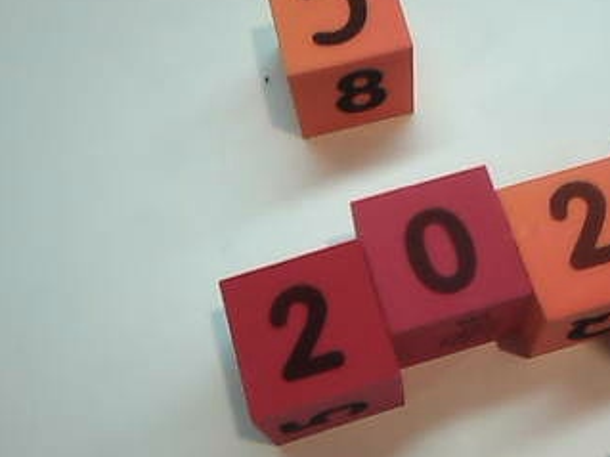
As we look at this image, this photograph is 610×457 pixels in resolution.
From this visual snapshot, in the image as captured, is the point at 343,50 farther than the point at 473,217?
Yes

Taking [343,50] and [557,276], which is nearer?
[557,276]

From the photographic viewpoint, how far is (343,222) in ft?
1.175

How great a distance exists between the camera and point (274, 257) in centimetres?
35.6

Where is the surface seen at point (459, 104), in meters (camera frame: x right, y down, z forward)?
(0.067, -0.054, 0.372)

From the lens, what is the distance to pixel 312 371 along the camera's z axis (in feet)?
0.933

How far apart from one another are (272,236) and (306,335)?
0.259 ft

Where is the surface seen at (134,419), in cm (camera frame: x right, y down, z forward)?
(-6.4, 7.2, 33.9)

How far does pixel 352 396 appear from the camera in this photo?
28.7 cm

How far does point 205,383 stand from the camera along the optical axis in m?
0.340

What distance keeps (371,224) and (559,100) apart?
4.76 inches

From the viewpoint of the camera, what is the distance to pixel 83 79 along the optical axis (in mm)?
400

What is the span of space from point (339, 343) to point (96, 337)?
11.4cm

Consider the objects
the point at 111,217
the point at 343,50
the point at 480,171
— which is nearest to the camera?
the point at 480,171

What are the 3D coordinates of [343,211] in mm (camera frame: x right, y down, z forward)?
(16, -7, 360)

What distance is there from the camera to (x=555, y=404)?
1.047ft

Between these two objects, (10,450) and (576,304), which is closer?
(576,304)

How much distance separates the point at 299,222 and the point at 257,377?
91mm

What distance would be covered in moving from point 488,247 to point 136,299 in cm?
14.7

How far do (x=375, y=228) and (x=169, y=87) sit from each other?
0.463 ft

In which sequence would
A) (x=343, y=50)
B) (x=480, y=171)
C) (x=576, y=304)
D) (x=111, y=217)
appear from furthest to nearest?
(x=111, y=217)
(x=343, y=50)
(x=480, y=171)
(x=576, y=304)

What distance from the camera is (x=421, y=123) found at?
1.215 ft

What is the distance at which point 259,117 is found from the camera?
382mm
